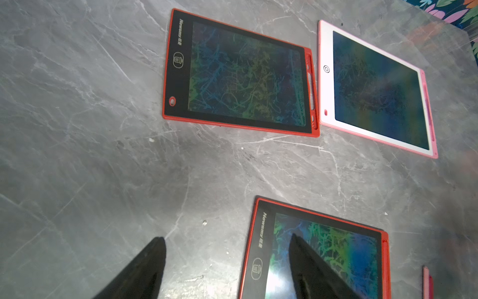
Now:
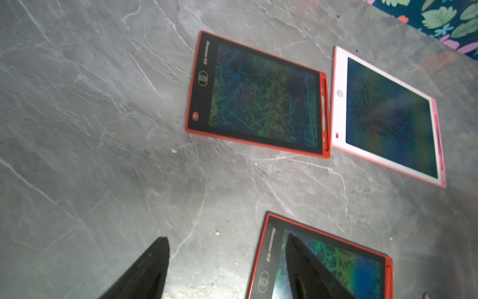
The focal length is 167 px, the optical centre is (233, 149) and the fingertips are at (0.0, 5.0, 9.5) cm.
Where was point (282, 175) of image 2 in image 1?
[270, 157]
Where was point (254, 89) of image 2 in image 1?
[235, 69]
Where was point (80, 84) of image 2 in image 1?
[38, 73]
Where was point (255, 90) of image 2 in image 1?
[236, 70]
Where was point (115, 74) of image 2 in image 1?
[79, 61]
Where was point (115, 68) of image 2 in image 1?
[78, 54]
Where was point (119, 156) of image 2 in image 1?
[90, 149]
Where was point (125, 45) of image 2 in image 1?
[88, 28]
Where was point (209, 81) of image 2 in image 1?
[185, 62]
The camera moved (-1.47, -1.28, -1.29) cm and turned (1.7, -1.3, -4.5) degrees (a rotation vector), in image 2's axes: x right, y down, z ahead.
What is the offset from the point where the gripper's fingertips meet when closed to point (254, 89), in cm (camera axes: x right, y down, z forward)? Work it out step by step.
Match in image 1: (235, 69)
Lens distortion: small, but non-square pixels can throw off triangulation
Estimated depth ≈ 24.7 cm
Right of the camera ≈ 3.2 cm
Down from the camera ≈ -8.3 cm
From the fingertips = (right, down, depth) - fingertips = (3.2, -8.3, 24.7) - (0.0, 5.0, 9.5) = (3.2, -13.3, 15.2) cm
Between the fingers? no
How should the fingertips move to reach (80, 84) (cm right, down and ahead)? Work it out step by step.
Match in image 1: (38, 73)
Lens distortion: small
Without the rotation = (38, 73) rotated by (-1.7, 1.3, 4.5) degrees = (55, 66)
Disparity in x = 55 - 80 = -25 px
Pixels from centre = 55 - 233 = -178 px
Depth = (focal length · move right - pixels from centre · move ahead) / disparity = (167 · (-1.47) - (-178) · (-1.29)) / (-25) = (-245.49 - 229.62) / (-25) = -475.11 / (-25) = 19.0 cm
Right of the camera ≈ -17.4 cm
Down from the camera ≈ -6.9 cm
From the fingertips = (right, down, depth) - fingertips = (-17.4, -6.9, 19.0) - (0.0, 5.0, 9.5) = (-17.4, -11.9, 9.5) cm
Between the fingers? no
